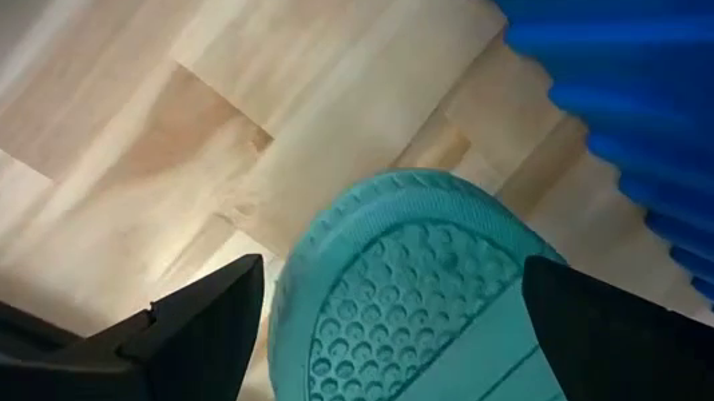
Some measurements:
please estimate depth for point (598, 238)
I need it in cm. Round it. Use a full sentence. From the viewpoint of this photo, point (598, 238) is 21 centimeters away.
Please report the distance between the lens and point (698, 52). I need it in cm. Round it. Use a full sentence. From where the picture was taken, point (698, 52) is about 9 centimeters away.
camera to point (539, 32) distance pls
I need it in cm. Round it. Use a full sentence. The camera's distance to point (539, 32) comes out to 14 centimeters.
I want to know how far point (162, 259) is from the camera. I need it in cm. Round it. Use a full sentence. The estimated depth of point (162, 259) from the camera is 16 centimeters.
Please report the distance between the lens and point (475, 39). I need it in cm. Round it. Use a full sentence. Point (475, 39) lies at roughly 16 centimeters from the camera.
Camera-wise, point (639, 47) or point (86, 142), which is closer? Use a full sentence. Comparing how far point (639, 47) and point (86, 142) are from the camera, the nearer is point (639, 47).
